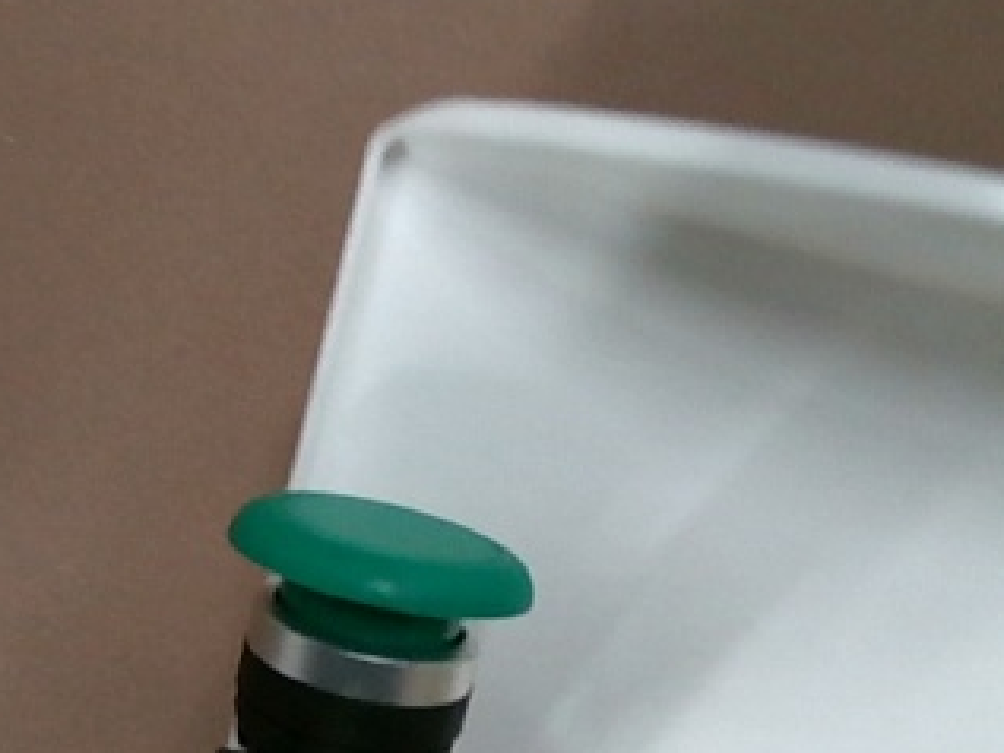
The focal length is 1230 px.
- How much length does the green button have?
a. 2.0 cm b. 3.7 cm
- b.
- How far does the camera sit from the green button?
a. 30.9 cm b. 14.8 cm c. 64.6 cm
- b.
